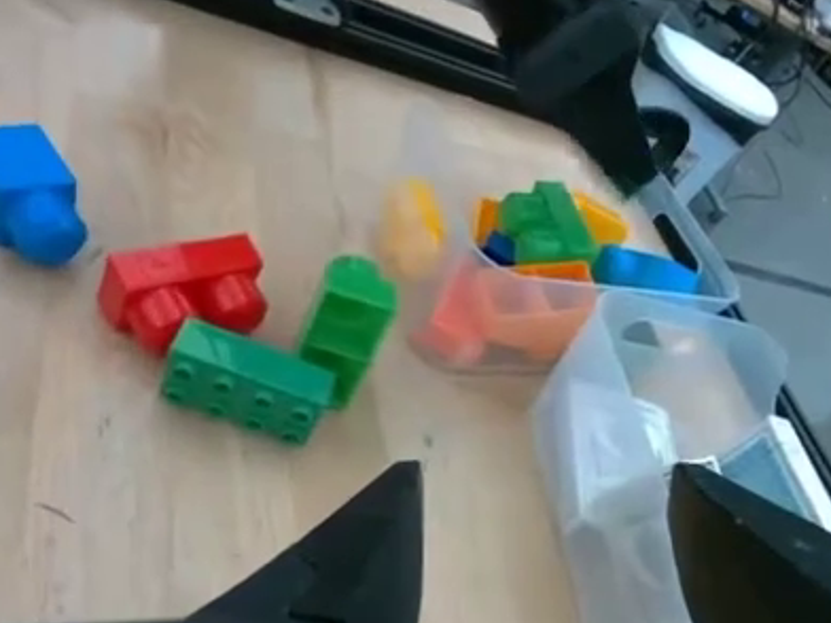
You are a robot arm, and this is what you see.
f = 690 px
**Question:** The green brick at column 238, row 380 length?
Options: 6.3 cm | 4.4 cm | 9.1 cm | 3.1 cm
**Answer:** 6.3 cm

**Question:** depth from camera for the blue brick at column 15, row 181
Options: 50.0 cm | 27.3 cm
**Answer:** 27.3 cm

**Question:** The green brick at column 238, row 380 less wide than 5 cm?
Options: Yes | No
**Answer:** Yes

**Question:** How far does the green brick at column 238, row 380 sit from the blue brick at column 15, row 181?
Options: 8.2 cm | 12.1 cm
**Answer:** 12.1 cm

